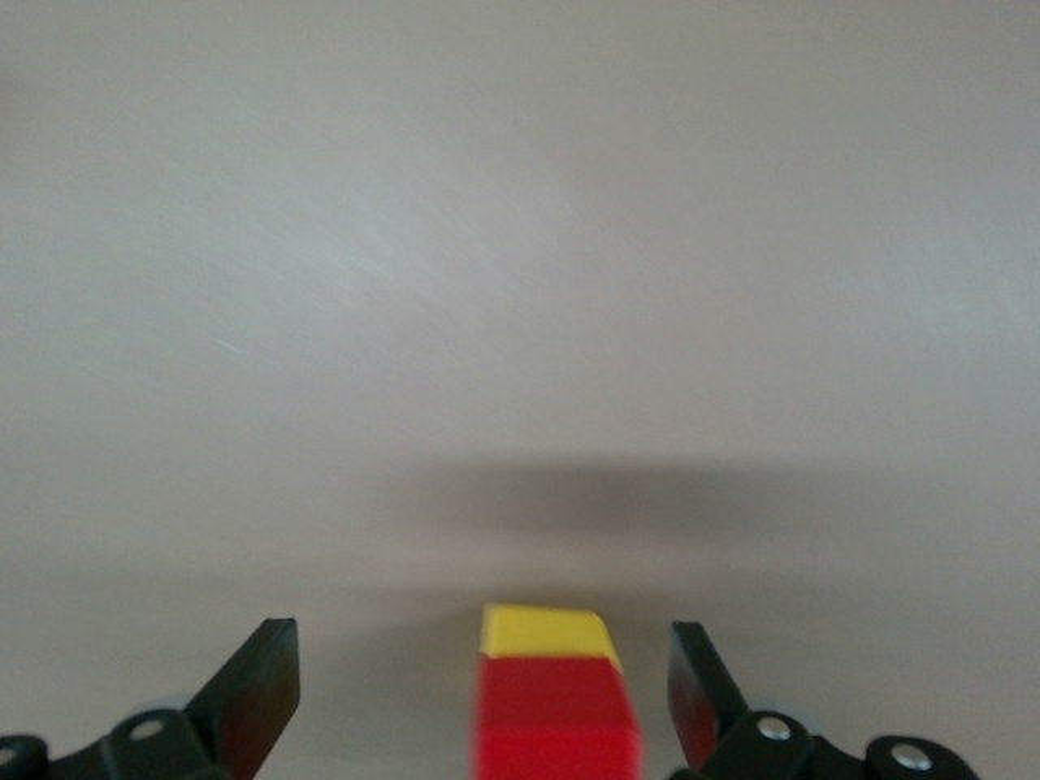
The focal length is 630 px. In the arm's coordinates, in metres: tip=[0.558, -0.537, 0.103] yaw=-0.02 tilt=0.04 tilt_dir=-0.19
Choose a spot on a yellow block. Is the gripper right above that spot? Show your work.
Yellow block: at (550, 632)
Spot straight below the gripper: (492, 517)
Error right in the image: about 0.023 m
Error up in the image: about -0.041 m
Image right, in the arm's axes = (cos(yaw), sin(yaw)) = (cos(-0.02), sin(-0.02)) = (1.000, -0.020)
Image up, in the arm's axes = (-sin(yaw), cos(yaw)) = (0.020, 1.000)
Move = error right * image right + error up * image up = 0.023 * (1.000, -0.020) + (-0.041) * (0.020, 1.000) = (0.022, -0.041) m
Goal = tip + move = (0.558, -0.537) + (0.022, -0.041) = (0.580, -0.578) m
Distance to move = sqrt(0.022^2 + (-0.041)^2) = 0.047 m
Lined up (within 0.02 m)? 0.047 >= 0.02, so no
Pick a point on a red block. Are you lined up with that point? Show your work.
Red block: at (556, 723)
Spot straight below the gripper: (492, 517)
Error right in the image: about 0.020 m
Error up in the image: about -0.037 m
Image right, in the arm's axes = (cos(yaw), sin(yaw)) = (cos(-0.02), sin(-0.02)) = (1.000, -0.020)
Image up, in the arm's axes = (-sin(yaw), cos(yaw)) = (0.020, 1.000)
Move = error right * image right + error up * image up = 0.020 * (1.000, -0.020) + (-0.037) * (0.020, 1.000) = (0.019, -0.037) m
Goal = tip + move = (0.558, -0.537) + (0.019, -0.037) = (0.577, -0.574) m
Distance to move = sqrt(0.019^2 + (-0.037)^2) = 0.042 m
Lined up (within 0.02 m)? 0.042 >= 0.02, so no
